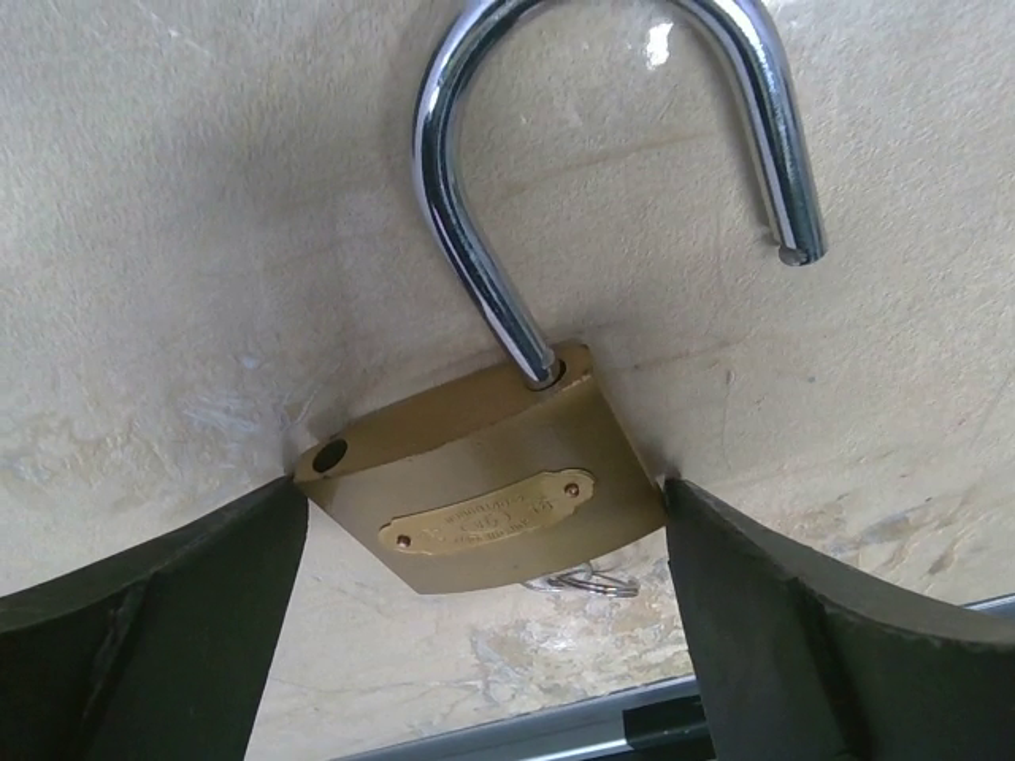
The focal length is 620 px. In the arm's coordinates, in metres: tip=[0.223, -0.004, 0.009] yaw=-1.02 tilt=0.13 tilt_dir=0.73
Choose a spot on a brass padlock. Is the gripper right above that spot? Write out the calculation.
Brass padlock: at (501, 476)
Spot straight below the gripper: (483, 487)
Error right in the picture ≈ 0.005 m
Error up in the picture ≈ 0.025 m
Picture right, in the arm's axes = (cos(yaw), sin(yaw)) = (cos(-1.02), sin(-1.02)) = (0.523, -0.852)
Picture up, in the arm's axes = (-sin(yaw), cos(yaw)) = (0.852, 0.523)
Move = error right × picture right + error up × picture up = 0.005 × (0.523, -0.852) + 0.025 × (0.852, 0.523) = (0.024, 0.009) m
Goal = tip + move = (0.223, -0.004) + (0.024, 0.009) = (0.247, 0.005) m
Length of the move = √(0.024² + 0.009²) = 0.026 m
Lined up (within 0.02 m)? 0.026 ≥ 0.02, so no
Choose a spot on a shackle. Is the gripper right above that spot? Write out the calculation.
Shackle: at (738, 27)
Spot straight below the gripper: (483, 487)
Error right in the picture ≈ 0.036 m
Error up in the picture ≈ 0.099 m
Picture right, in the arm's axes = (cos(yaw), sin(yaw)) = (cos(-1.02), sin(-1.02)) = (0.523, -0.852)
Picture up, in the arm's axes = (-sin(yaw), cos(yaw)) = (0.852, 0.523)
Move = error right × picture right + error up × picture up = 0.036 × (0.523, -0.852) + 0.099 × (0.852, 0.523) = (0.103, 0.021) m
Goal = tip + move = (0.223, -0.004) + (0.103, 0.021) = (0.326, 0.017) m
Length of the move = √(0.103² + 0.021²) = 0.105 m
Lined up (within 0.02 m)? 0.105 ≥ 0.02, so no
